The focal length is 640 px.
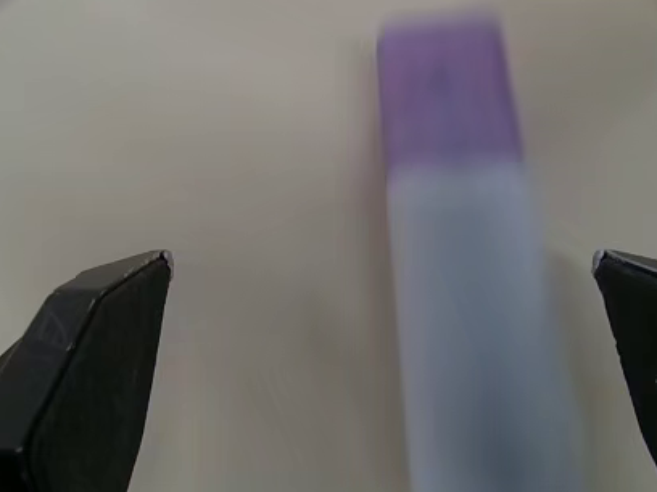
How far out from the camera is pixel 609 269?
9.6cm

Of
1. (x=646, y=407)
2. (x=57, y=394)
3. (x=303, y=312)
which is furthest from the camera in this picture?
(x=303, y=312)

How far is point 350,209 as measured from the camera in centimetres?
12.0

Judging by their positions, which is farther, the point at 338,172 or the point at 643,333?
the point at 338,172

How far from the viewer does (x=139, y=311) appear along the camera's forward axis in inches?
3.44

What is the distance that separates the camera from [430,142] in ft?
0.36

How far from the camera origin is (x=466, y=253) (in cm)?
10.3

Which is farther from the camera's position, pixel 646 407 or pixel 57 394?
pixel 646 407

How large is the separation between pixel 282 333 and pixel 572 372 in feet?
0.16

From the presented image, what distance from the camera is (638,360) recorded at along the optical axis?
3.48 inches

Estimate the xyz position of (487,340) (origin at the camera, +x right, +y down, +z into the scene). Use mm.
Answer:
(24, 15, 98)

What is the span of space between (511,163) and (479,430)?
4.5 cm

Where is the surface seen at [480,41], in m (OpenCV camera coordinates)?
(0.028, -0.039, 0.119)

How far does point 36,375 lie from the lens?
0.07 metres

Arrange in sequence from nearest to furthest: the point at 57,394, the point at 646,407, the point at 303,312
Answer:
the point at 57,394 → the point at 646,407 → the point at 303,312

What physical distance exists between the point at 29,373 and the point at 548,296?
82 millimetres

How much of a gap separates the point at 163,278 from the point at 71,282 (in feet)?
0.06

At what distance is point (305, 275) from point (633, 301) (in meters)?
0.05

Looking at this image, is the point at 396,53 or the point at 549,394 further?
the point at 396,53

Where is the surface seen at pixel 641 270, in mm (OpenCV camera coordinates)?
(44, 3, 88)

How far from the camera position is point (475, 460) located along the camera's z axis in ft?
0.30

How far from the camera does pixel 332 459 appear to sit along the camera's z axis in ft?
0.33
